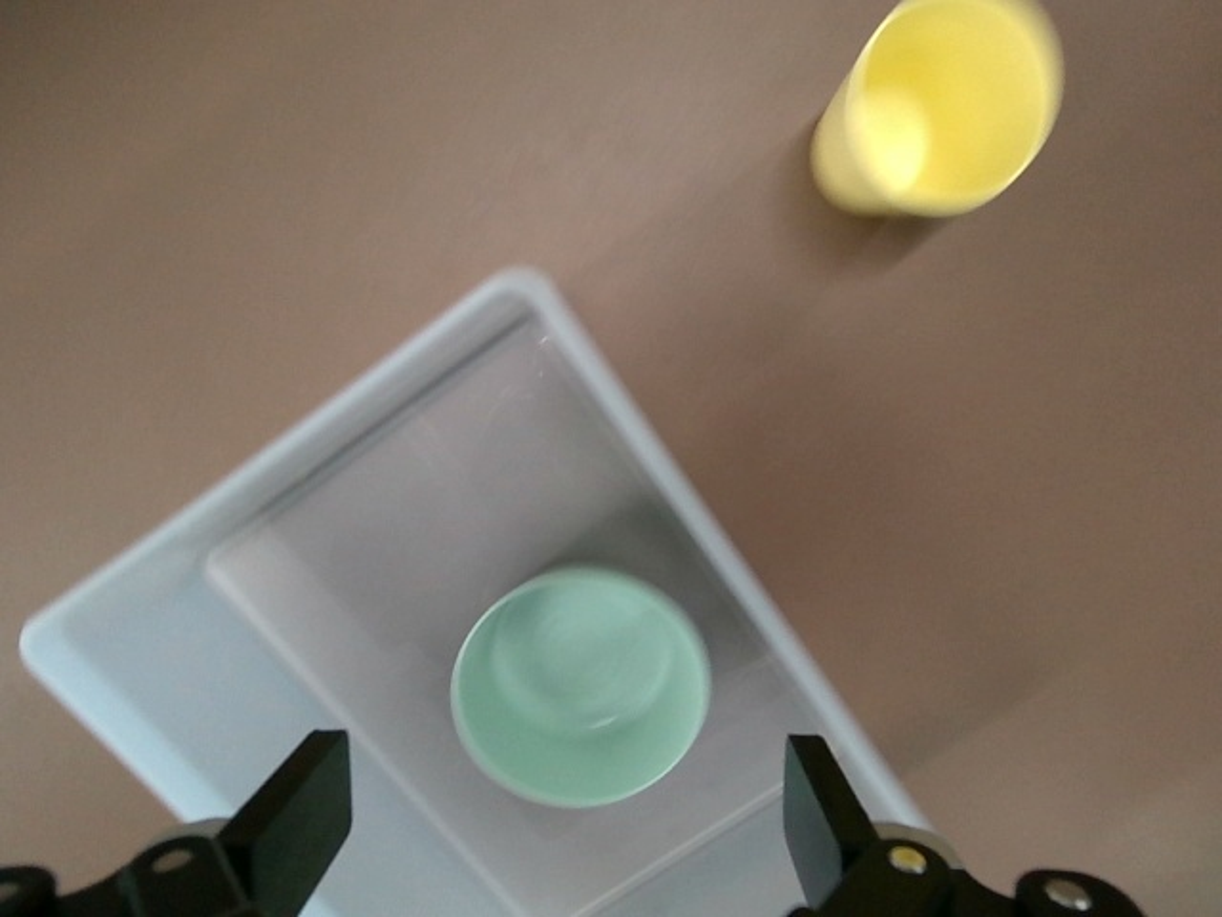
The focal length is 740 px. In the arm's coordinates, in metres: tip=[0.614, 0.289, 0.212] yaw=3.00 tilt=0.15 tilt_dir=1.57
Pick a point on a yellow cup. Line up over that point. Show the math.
Yellow cup: at (942, 106)
Going straight down, the gripper lands at: (587, 488)
Error right in the picture ~ 0.163 m
Error up in the picture ~ 0.177 m
Picture right, in the arm's axes = (cos(yaw), sin(yaw)) = (cos(3.00), sin(3.00)) = (-0.990, 0.141)
Picture up, in the arm's axes = (-sin(yaw), cos(yaw)) = (-0.141, -0.990)
Move = error right * picture right + error up * picture up = 0.163 * (-0.990, 0.141) + 0.177 * (-0.141, -0.990) = (-0.186, -0.152) m
Goal = tip + move = (0.614, 0.289) + (-0.186, -0.152) = (0.428, 0.137) m
Length of the move = sqrt((-0.186)**2 + (-0.152)**2) = 0.240 m
Lined up before moving (within 0.02 m)? 0.240 >= 0.02, so no
